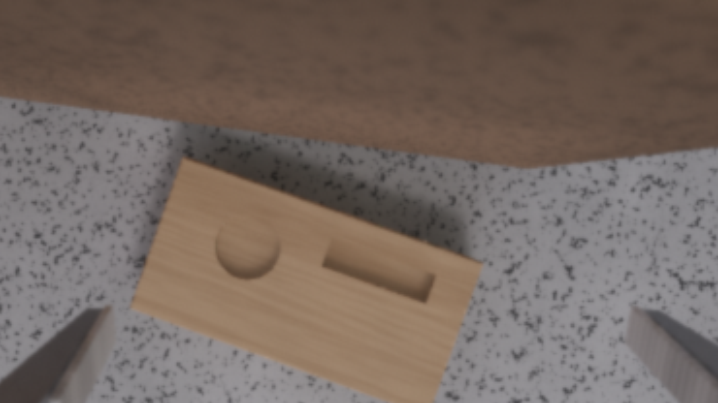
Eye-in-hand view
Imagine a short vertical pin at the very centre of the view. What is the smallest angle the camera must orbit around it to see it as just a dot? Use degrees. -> About 3 deg
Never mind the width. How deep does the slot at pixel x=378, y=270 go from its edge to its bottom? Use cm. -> About 0.4 cm
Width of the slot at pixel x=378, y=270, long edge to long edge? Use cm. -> About 0.8 cm
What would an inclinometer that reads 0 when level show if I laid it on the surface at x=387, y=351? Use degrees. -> About 0 deg
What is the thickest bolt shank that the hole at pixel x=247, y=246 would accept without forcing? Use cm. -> About 1.8 cm
